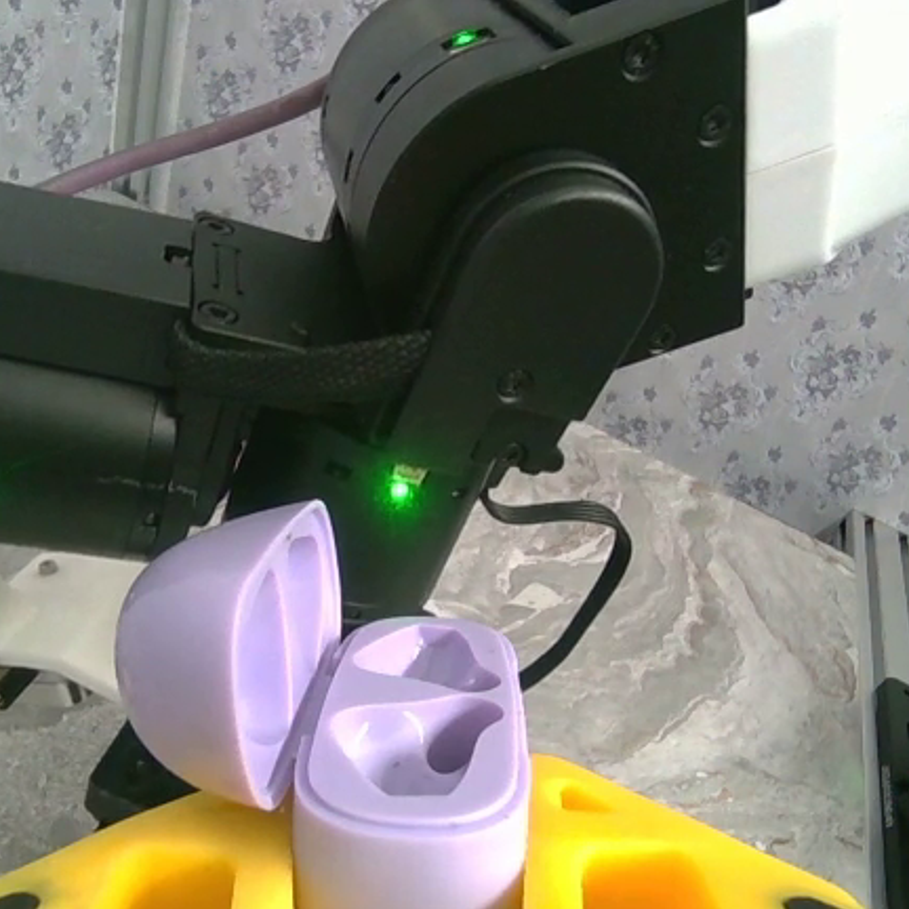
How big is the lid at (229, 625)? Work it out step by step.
Physical size ≈ 2.5 cm
Endpoints: (179, 775), (268, 512)
Size in pixels = √((268 − 179)² + (775 − 512)²) = 278 px
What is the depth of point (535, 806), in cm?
7.5
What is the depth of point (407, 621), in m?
0.088
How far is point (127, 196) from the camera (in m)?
0.817
